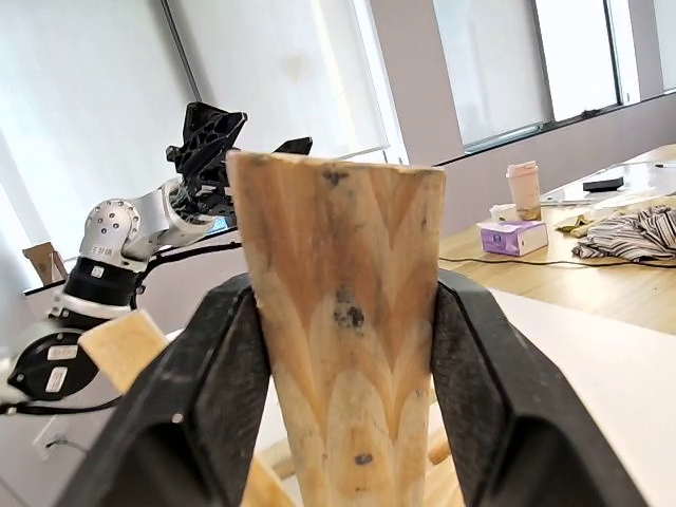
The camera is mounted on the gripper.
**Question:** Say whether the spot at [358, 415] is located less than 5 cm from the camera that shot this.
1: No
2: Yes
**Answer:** 1: No

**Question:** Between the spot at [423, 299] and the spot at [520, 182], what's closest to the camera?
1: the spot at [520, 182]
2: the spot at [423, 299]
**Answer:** 2: the spot at [423, 299]

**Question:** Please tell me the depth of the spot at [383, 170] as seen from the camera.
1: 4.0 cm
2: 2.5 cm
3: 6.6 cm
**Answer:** 3: 6.6 cm

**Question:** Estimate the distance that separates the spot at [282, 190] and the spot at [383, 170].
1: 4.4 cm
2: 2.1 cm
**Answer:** 2: 2.1 cm

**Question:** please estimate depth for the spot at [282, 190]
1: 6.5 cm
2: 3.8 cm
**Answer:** 1: 6.5 cm

